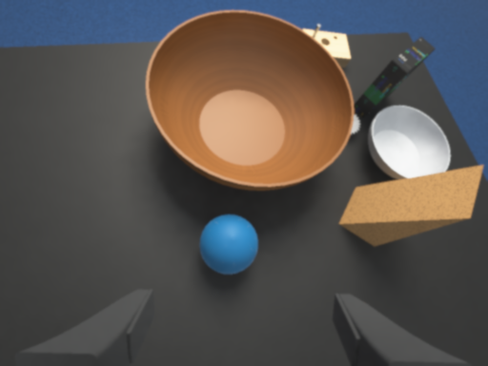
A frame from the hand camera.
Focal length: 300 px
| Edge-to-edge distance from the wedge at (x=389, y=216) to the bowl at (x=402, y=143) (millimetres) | 22 |
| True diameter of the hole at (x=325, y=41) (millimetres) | 15 |
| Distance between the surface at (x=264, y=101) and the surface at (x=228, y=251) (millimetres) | 222 |
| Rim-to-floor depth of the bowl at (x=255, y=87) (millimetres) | 75 |
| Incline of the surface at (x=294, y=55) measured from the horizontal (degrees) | 63 |
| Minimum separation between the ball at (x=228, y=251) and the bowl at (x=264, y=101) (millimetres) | 28 |
